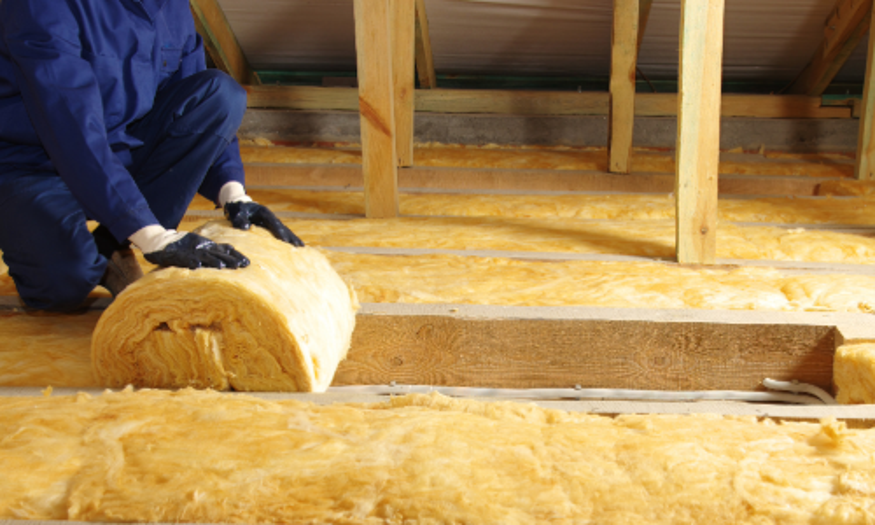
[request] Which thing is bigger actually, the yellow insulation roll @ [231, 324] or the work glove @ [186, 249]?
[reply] The yellow insulation roll is the bigger object.
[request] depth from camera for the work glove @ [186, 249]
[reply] It's 6.0 feet away.
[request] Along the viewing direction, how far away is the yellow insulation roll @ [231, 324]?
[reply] Its depth is about 5.9 feet.
